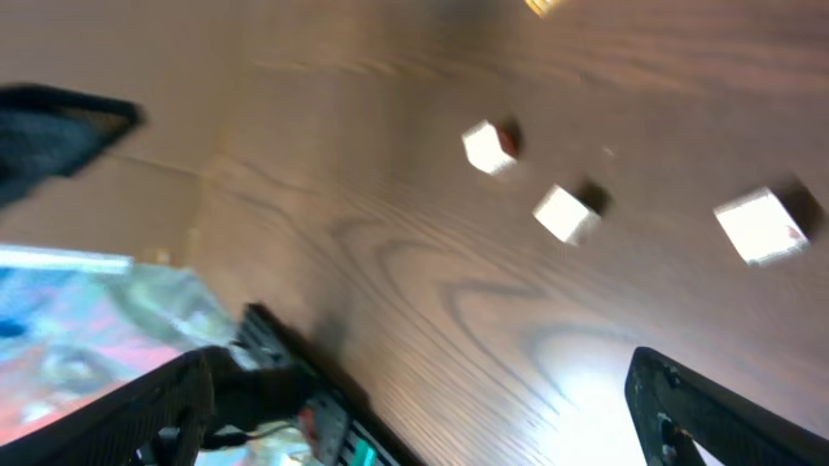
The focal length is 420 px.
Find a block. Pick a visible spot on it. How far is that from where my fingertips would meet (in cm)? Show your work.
Where the fingertips would meet: at (409, 385), depth ≈ 9.5 cm
Block: at (487, 140), depth ≈ 37.5 cm
Forward = object depth - fingertip depth = 37.5 - 9.5 = 28.0 cm
Right of the fingertips ≈ 6.9 cm
Down from the fingertips ≈ -11.6 cm
Distance = sqrt(forward^2 + right^2 + down^2) = sqrt(28.0^2 + 6.9^2 + (-11.6)^2) = 31.1 cm
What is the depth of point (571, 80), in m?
0.362
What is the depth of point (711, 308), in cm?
26.9
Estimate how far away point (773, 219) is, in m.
0.233
